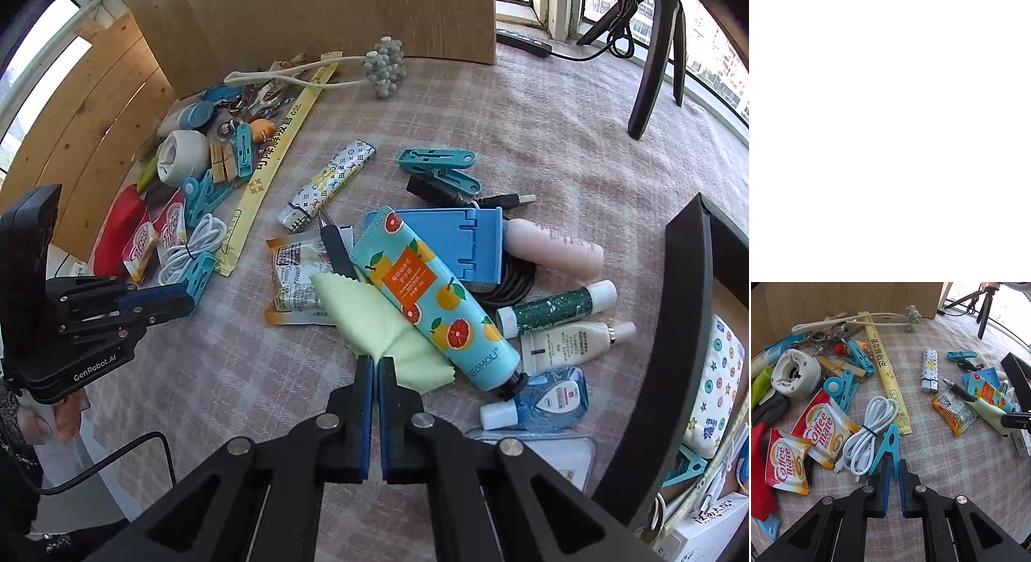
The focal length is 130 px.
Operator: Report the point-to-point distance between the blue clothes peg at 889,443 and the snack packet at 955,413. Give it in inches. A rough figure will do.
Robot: about 4in
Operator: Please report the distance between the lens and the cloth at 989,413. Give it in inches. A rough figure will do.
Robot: about 6in
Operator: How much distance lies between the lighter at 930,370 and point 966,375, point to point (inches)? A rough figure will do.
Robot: about 2in
